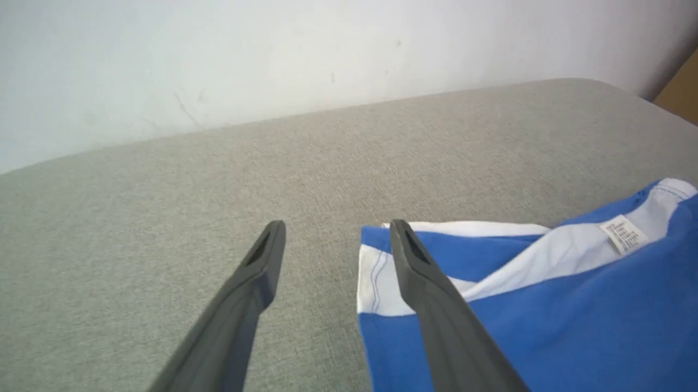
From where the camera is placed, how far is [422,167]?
0.28 meters

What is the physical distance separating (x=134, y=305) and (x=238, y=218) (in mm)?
93

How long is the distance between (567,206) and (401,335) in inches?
7.96

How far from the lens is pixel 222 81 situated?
1.456 feet

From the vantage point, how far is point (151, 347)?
161 millimetres

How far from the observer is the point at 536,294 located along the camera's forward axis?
0.17m

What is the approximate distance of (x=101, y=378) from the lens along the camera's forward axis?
150 mm

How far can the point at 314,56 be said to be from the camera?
0.46 meters

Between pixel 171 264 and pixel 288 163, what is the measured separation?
5.54 inches

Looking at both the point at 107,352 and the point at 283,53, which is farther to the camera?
the point at 283,53

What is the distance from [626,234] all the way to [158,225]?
376mm

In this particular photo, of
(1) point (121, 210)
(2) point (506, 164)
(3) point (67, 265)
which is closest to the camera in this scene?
(3) point (67, 265)

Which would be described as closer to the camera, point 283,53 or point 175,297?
point 175,297

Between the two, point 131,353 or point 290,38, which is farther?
point 290,38

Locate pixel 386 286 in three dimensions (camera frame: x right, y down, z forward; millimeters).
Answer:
(26, 64, 173)

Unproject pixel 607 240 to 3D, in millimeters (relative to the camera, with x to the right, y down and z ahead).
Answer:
(193, 39, 189)

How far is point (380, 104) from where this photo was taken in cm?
38.6

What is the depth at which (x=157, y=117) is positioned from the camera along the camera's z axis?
45.2 centimetres

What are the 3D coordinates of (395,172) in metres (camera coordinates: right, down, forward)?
(0.049, -0.015, 0.270)

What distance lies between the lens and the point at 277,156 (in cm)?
29.9

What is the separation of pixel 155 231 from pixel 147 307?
70 mm

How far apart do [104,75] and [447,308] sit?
53.8 cm

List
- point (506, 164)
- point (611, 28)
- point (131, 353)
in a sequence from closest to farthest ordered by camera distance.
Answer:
point (131, 353), point (506, 164), point (611, 28)
